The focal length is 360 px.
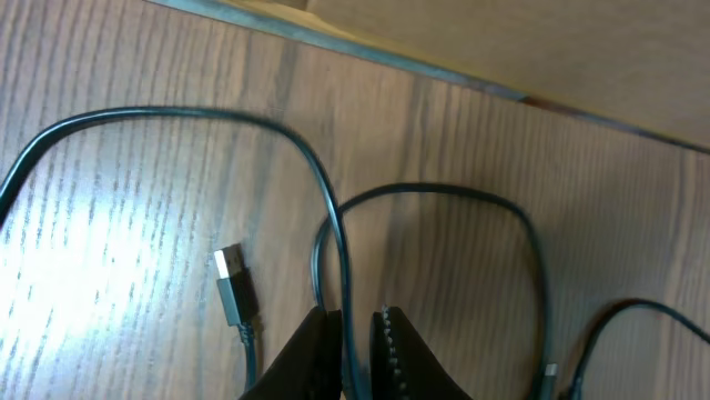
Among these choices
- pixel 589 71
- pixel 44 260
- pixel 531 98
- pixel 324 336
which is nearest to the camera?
pixel 324 336

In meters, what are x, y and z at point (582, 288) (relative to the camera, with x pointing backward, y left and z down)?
(-0.215, -0.136, 0.053)

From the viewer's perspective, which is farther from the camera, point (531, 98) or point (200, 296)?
point (531, 98)

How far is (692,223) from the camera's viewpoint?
9.41 inches

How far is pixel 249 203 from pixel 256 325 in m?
0.057

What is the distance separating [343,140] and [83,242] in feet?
0.409

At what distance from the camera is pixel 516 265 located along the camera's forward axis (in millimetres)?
205

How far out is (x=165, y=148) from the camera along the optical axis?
6.43 inches

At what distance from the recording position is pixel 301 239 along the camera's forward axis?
6.95 inches

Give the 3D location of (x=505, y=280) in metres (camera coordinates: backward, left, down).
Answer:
(-0.203, -0.083, 0.045)

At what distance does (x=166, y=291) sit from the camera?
161 mm

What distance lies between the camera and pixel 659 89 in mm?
176

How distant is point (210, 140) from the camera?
0.168 metres

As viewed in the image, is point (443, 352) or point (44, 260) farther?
point (443, 352)

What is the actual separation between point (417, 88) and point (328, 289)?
115mm

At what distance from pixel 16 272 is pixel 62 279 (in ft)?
0.055

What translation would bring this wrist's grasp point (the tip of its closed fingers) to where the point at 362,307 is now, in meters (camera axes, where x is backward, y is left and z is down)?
(-0.087, -0.003, 0.020)

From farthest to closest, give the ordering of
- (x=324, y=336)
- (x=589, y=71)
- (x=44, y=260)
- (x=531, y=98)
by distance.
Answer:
(x=531, y=98)
(x=589, y=71)
(x=44, y=260)
(x=324, y=336)

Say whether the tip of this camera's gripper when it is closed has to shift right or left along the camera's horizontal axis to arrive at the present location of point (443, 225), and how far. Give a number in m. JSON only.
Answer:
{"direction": "right", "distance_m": 0.047}

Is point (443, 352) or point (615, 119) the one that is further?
point (615, 119)

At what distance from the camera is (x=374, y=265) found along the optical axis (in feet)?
0.606

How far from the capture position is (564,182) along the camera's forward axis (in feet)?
0.704

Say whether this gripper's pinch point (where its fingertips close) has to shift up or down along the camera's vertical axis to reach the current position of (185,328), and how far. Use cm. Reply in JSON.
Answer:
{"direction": "down", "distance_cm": 2.4}

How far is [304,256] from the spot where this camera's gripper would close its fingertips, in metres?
0.086

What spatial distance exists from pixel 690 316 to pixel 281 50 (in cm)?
30.3

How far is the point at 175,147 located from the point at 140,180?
0.021m

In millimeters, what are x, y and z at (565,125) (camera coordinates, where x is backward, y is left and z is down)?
(-216, -125, -45)
